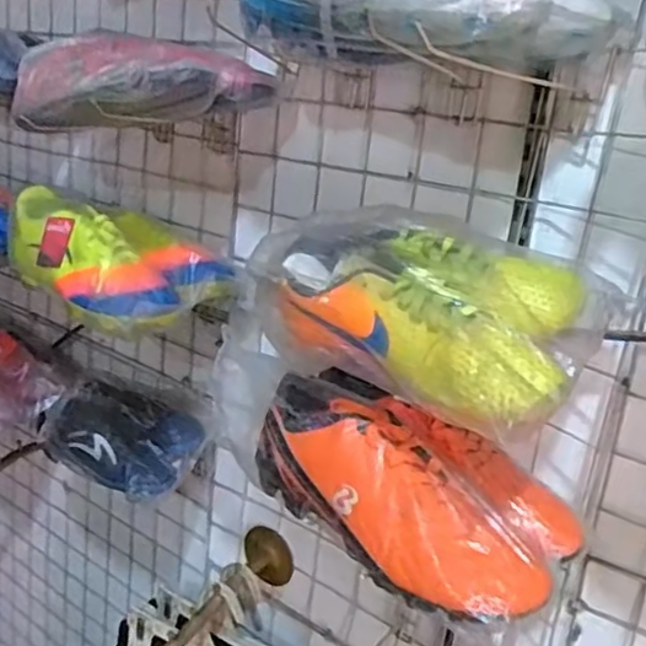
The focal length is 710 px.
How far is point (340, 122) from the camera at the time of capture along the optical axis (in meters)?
0.702

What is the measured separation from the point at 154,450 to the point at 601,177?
531mm

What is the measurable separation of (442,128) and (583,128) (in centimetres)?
12.1

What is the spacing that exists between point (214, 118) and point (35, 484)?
713 millimetres

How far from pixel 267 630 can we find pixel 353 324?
55.8cm

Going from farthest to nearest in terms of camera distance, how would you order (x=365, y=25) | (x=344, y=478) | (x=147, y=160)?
(x=147, y=160) → (x=344, y=478) → (x=365, y=25)

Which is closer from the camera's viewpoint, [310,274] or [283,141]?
[310,274]

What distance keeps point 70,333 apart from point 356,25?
2.336 feet

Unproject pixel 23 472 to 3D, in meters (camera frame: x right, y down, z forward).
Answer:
(-0.502, 0.250, 1.156)

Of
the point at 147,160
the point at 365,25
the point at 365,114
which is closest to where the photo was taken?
the point at 365,25

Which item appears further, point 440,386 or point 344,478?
point 344,478

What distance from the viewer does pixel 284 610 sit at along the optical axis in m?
0.877

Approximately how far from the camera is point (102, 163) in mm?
921

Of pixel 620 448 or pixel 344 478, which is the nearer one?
pixel 344 478

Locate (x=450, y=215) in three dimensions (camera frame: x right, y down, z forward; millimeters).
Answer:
(113, -97, 643)

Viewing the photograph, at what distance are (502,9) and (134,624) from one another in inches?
31.02

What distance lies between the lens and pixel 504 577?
0.473 m

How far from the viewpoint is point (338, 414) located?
566 millimetres

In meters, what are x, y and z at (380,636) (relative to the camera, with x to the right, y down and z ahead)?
(0.062, 0.346, 0.791)

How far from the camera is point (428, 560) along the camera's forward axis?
487mm

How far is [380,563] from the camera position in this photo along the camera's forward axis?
1.679 ft

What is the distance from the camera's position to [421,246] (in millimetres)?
547

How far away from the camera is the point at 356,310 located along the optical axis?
0.499 metres
